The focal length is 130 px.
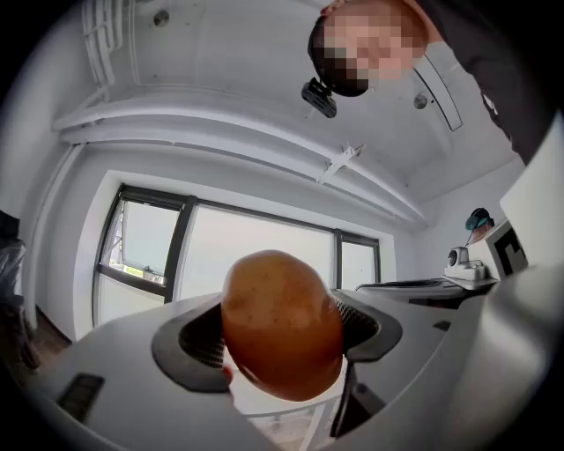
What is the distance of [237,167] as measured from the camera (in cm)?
105.8

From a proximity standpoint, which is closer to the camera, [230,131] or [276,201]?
[230,131]

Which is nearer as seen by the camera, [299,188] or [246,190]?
[246,190]

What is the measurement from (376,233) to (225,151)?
6.631 ft

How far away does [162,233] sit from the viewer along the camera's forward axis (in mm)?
1020

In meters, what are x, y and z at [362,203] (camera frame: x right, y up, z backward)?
(0.944, 0.266, -1.434)

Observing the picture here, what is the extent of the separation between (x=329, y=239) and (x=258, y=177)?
3.712ft

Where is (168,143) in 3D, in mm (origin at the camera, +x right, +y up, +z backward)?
(-917, 671, -772)

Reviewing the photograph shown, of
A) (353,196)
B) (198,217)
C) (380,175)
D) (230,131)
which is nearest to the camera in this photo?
(230,131)

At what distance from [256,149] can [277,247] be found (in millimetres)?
934

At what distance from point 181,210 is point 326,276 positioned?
1.70m

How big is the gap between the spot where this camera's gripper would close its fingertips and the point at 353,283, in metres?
1.86

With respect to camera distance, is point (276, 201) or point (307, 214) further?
point (307, 214)

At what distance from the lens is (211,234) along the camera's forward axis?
1164 millimetres

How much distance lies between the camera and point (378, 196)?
1.20m

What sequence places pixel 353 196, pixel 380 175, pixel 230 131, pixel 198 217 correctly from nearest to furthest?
pixel 230 131, pixel 380 175, pixel 198 217, pixel 353 196

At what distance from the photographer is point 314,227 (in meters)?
1.52

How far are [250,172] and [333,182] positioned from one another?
72.9 centimetres

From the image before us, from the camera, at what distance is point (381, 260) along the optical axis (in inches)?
69.46

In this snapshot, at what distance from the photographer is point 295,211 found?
4.110ft

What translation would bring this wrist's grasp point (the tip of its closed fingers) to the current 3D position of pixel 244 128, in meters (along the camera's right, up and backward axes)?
(-0.269, 0.724, -0.661)

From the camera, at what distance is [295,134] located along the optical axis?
71.6cm

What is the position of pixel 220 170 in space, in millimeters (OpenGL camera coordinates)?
(-514, 463, -999)

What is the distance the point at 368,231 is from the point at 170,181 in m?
2.18

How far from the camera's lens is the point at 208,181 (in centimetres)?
94.1

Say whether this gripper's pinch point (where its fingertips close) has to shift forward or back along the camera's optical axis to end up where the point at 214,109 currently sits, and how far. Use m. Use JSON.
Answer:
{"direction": "forward", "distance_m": 0.450}

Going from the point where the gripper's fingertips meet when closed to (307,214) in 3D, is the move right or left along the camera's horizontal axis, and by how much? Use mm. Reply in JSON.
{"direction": "right", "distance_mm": 227}
